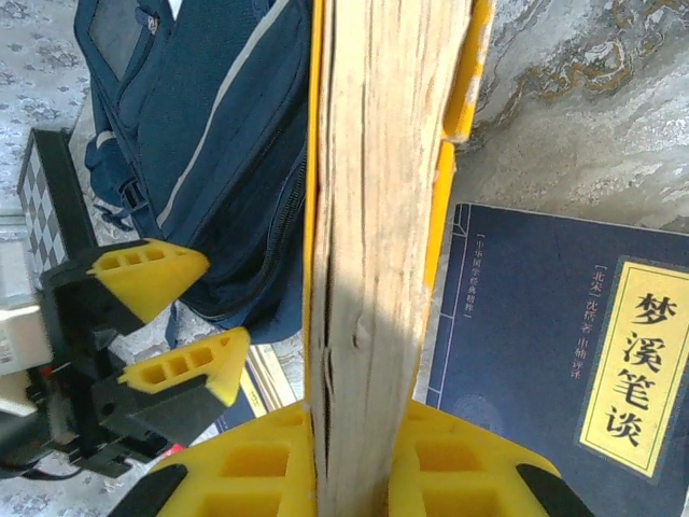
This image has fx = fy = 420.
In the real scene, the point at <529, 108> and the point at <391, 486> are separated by two hundred eleven millimetres, point to point.
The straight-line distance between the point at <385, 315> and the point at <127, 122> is four hundred thirty-six millimetres.
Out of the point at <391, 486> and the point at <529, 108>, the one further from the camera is the point at <529, 108>.
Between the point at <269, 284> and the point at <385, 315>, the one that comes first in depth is the point at <385, 315>.
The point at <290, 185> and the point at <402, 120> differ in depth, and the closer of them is the point at <402, 120>.
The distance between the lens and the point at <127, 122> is four hundred seven millimetres.
